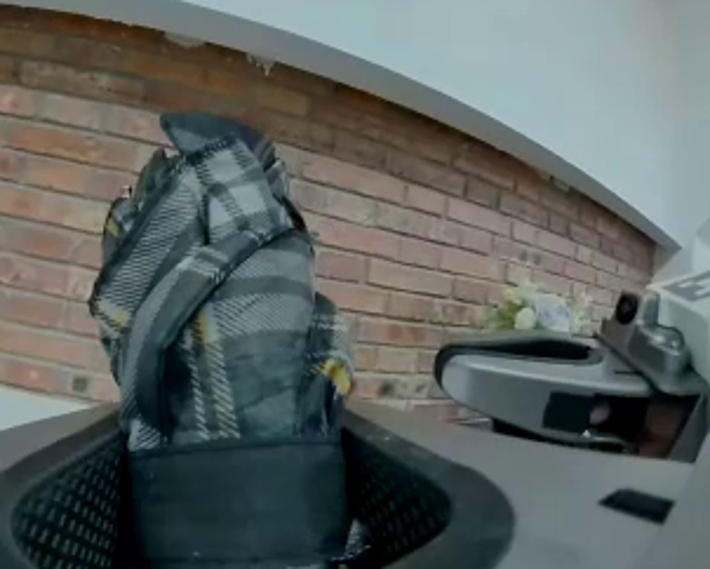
depth reading for point (102, 116)	46 centimetres
range to the umbrella near (222, 339)	9 centimetres
nearer item, point (530, 111) vs point (459, 50)	Point (459, 50)
estimated depth of point (337, 177)	70 centimetres
foreground pick, point (429, 320) vs point (55, 12)	Point (55, 12)
